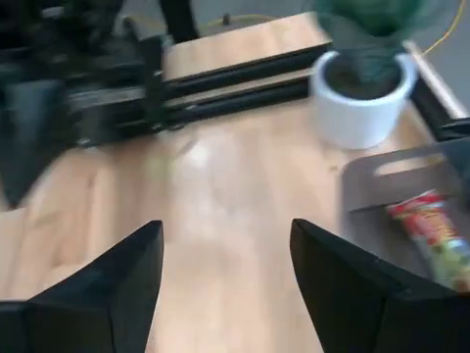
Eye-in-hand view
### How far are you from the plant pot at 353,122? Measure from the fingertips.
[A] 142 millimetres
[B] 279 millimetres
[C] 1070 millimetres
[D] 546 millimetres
[B]

